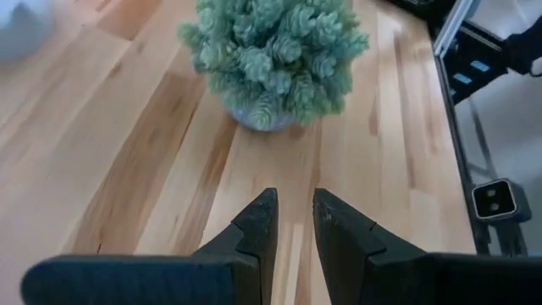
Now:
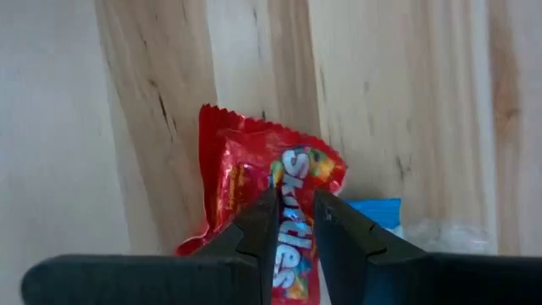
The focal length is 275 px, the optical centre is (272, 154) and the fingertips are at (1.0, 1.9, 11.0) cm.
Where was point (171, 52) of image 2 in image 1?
[123, 220]
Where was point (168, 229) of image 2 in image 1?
out of view
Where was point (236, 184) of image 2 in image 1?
out of view
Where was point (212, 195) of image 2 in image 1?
out of view
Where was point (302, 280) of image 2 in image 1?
out of view
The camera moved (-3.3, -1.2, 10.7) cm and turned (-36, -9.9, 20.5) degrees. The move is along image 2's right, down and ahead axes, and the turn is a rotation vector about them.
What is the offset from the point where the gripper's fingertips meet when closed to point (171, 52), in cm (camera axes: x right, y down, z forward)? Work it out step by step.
Match in image 1: (123, 220)
Lens distortion: small, but the parallax is too slight for a reliable depth
Estimated depth ≈ 11.2 cm
Right of the camera = (x − centre x) × depth ÷ focal length = (171 − 272) × 11.2 ÷ 275 = -4.1 cm
Down from the camera = (y − centre y) × depth ÷ focal length = (52 − 154) × 11.2 ÷ 275 = -4.2 cm
From the fingertips = (right, down, depth) − fingertips = (-4.1, -4.2, 11.2) − (1.0, 1.9, 11.0) = (-5.1, -6.1, 0.2) cm
Would the fingertips close on that exact spot? no
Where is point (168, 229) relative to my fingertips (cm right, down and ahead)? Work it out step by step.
Match in image 1: out of view, so can't triangulate
Estimated depth ≈ 11.6 cm
Right of the camera = (x − centre x) × depth ÷ focal length = (168 − 272) × 11.6 ÷ 275 = -4.4 cm
Down from the camera = (y − centre y) × depth ÷ focal length = (229 − 154) × 11.6 ÷ 275 = 3.2 cm
From the fingertips = (right, down, depth) − fingertips = (-4.4, 3.2, 11.6) − (1.0, 1.9, 11.0) = (-5.4, 1.3, 0.6) cm
Would the fingertips close on that exact spot? no
